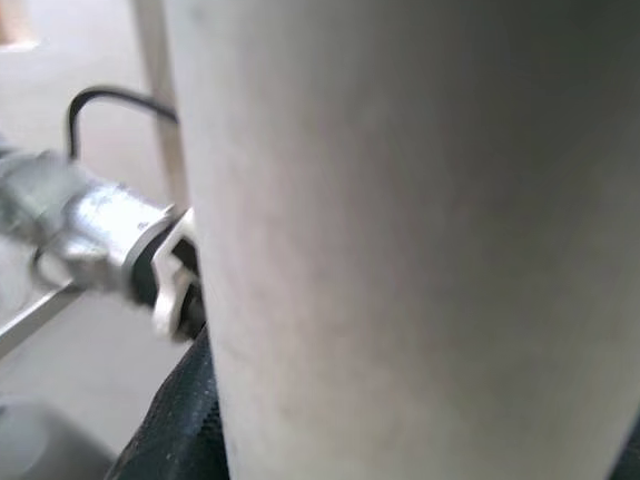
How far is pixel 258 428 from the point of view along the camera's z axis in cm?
6.0

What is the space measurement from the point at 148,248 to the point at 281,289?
0.766 ft

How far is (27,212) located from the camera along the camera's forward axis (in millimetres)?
263

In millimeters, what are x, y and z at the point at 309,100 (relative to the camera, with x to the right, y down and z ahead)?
(-1, -13, 42)

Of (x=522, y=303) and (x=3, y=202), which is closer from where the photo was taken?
(x=522, y=303)

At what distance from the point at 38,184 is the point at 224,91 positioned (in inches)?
10.90

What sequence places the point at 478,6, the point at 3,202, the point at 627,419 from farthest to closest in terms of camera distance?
the point at 3,202, the point at 627,419, the point at 478,6

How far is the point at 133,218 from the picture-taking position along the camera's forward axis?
0.264 m

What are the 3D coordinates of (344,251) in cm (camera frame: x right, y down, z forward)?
(0.3, 0.1, 4.7)

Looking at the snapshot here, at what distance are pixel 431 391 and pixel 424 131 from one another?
0.029 meters

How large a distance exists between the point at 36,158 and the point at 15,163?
0.039 ft

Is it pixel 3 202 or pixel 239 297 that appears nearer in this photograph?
pixel 239 297

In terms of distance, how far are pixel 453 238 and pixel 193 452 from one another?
46mm

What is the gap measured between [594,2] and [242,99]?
32 millimetres

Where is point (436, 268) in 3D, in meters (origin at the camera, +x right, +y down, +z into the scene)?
(0.012, 0.003, 0.045)

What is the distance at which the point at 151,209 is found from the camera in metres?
0.288

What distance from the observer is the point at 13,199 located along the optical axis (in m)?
0.262

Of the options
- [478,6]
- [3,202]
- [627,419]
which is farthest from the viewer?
[3,202]

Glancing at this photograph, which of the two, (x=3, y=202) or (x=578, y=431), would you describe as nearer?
(x=578, y=431)

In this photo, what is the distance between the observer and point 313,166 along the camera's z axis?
0.146 ft

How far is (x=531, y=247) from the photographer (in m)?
0.044

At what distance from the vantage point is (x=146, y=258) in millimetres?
263

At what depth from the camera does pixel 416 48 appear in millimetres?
38
